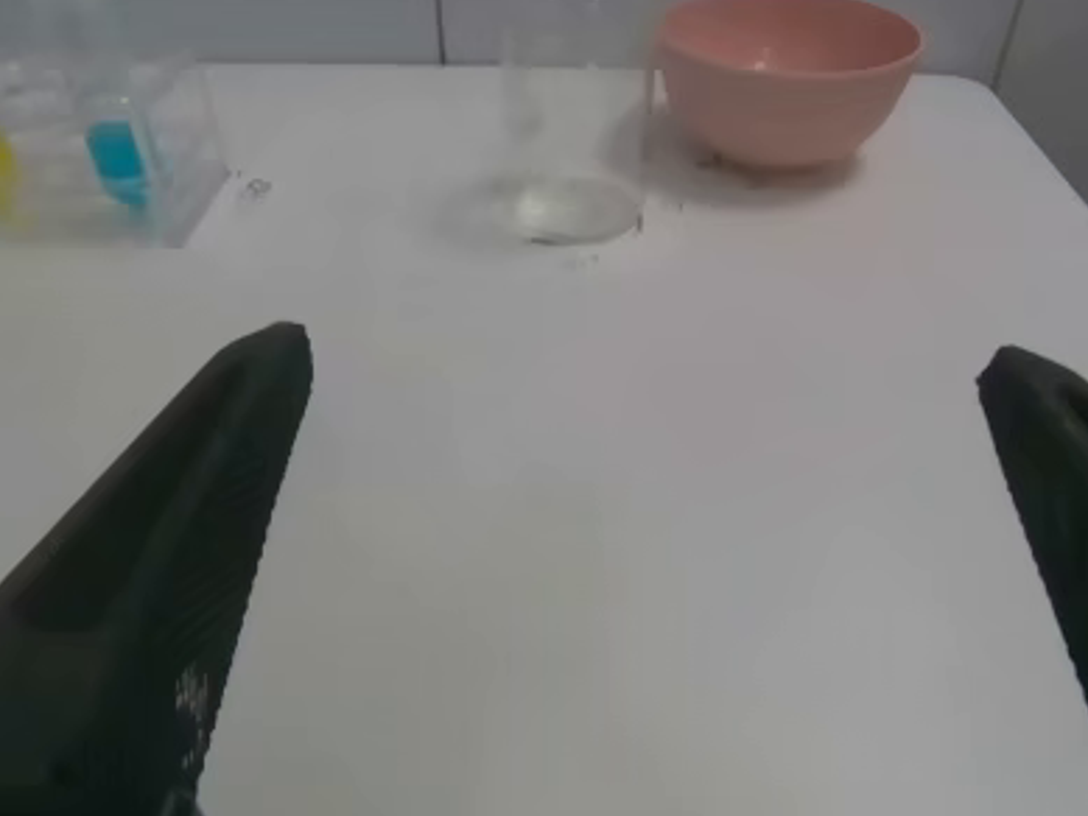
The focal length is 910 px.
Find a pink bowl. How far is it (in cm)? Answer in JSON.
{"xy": [764, 46], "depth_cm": 56.7}
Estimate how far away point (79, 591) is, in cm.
7.8
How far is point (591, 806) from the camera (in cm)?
24.5
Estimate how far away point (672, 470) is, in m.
0.344
